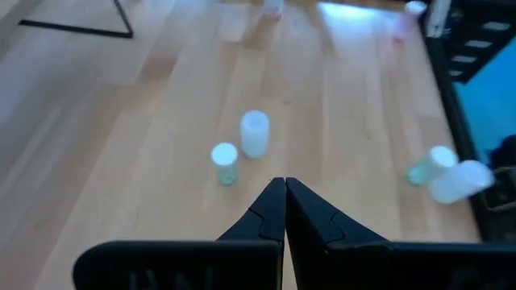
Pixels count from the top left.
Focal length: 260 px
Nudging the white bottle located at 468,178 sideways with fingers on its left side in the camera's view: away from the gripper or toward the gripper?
away from the gripper
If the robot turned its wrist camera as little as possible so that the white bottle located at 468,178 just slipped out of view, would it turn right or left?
left
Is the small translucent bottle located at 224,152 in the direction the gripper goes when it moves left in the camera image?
yes
